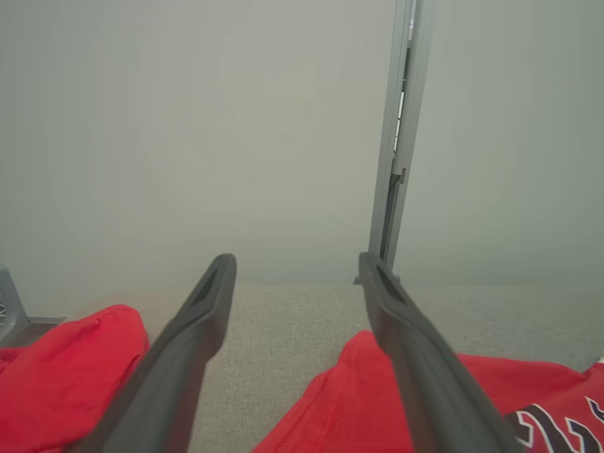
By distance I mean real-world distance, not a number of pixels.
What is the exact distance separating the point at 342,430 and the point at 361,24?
667 millimetres

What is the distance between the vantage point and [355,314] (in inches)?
16.14

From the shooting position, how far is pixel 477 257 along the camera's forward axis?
2.565ft

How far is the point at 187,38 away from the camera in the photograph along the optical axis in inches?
24.16

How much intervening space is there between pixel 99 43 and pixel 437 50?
2.213 feet

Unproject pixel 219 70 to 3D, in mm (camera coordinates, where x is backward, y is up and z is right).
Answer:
(-634, 314, -166)

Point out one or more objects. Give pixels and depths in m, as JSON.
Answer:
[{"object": "garment", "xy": [541, 397], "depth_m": 0.244}]

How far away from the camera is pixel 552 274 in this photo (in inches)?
31.18

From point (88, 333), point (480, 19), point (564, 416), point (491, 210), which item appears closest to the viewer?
point (564, 416)

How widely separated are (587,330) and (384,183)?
449 millimetres

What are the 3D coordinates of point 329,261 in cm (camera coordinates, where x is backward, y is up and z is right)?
(-78.5, -9.0, 7.2)

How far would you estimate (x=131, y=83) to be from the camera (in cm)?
64.2

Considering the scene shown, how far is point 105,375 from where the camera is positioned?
25.4cm

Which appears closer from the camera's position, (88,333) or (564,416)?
(564,416)

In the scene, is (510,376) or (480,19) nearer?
(510,376)

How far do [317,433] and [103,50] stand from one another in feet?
2.506

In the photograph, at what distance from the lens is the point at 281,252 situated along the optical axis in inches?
30.54

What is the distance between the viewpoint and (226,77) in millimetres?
638
